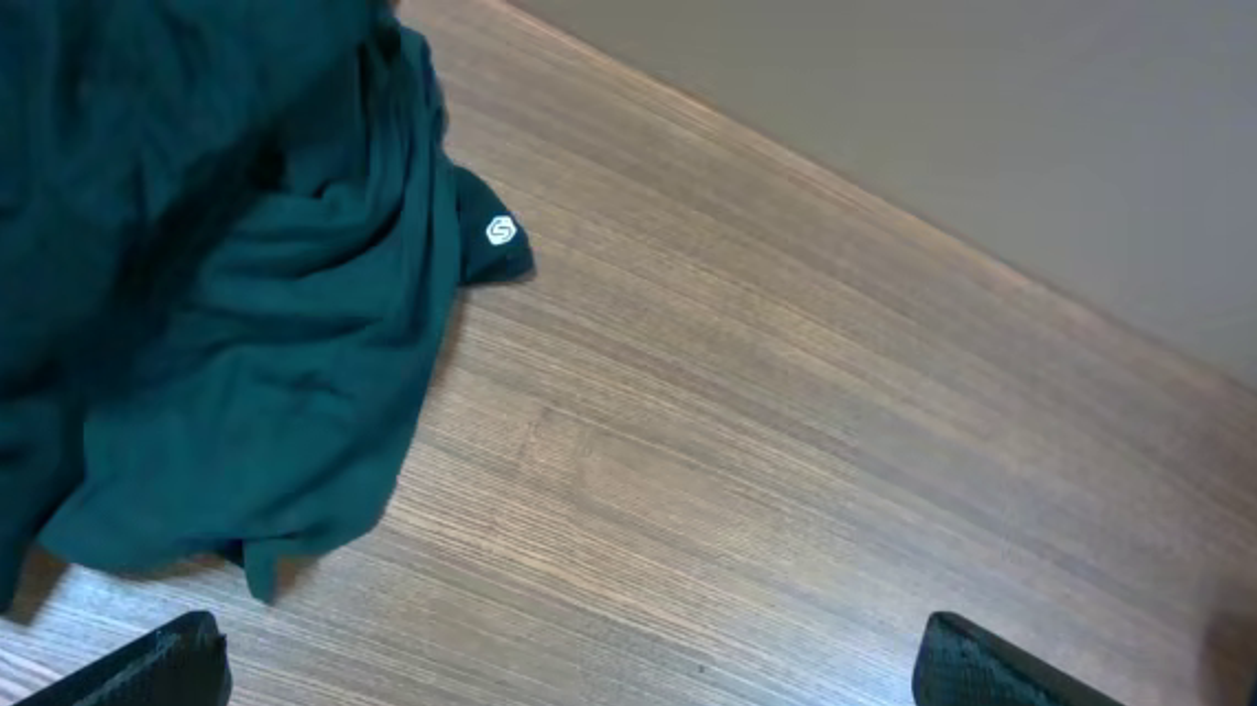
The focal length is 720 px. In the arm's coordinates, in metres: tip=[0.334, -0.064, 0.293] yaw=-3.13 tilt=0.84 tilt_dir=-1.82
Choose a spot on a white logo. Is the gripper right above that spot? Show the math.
White logo: at (500, 232)
Where the gripper would land: (413, 652)
Gap right in the image ≈ 0.032 m
Gap up in the image ≈ 0.246 m
Image right, in the arm's axes = (cos(yaw), sin(yaw)) = (cos(-3.13), sin(-3.13)) = (-1.000, -0.012)
Image up, in the arm's axes = (-sin(yaw), cos(yaw)) = (0.012, -1.000)
Move = gap right × image right + gap up × image up = 0.032 × (-1.000, -0.012) + 0.246 × (0.012, -1.000) = (-0.029, -0.246) m
New position = tip + move = (0.334, -0.064) + (-0.029, -0.246) = (0.305, -0.310) m
Length of the move = √((-0.029)² + (-0.246)²) = 0.248 m
Lined up (within 0.02 m)? 0.248 ≥ 0.02, so no
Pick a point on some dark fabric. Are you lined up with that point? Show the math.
Dark fabric: at (183, 238)
Where the gripper would land: (413, 652)
Gap right in the image ≈ -0.123 m
Gap up in the image ≈ 0.175 m
Image right, in the arm's axes = (cos(yaw), sin(yaw)) = (cos(-3.13), sin(-3.13)) = (-1.000, -0.012)
Image up, in the arm's axes = (-sin(yaw), cos(yaw)) = (0.012, -1.000)
Move = gap right × image right + gap up × image up = -0.123 × (-1.000, -0.012) + 0.175 × (0.012, -1.000) = (0.125, -0.174) m
New position = tip + move = (0.334, -0.064) + (0.125, -0.174) = (0.459, -0.238) m
Length of the move = √(0.125² + (-0.174)²) = 0.214 m
Lined up (within 0.02 m)? 0.214 ≥ 0.02, so no
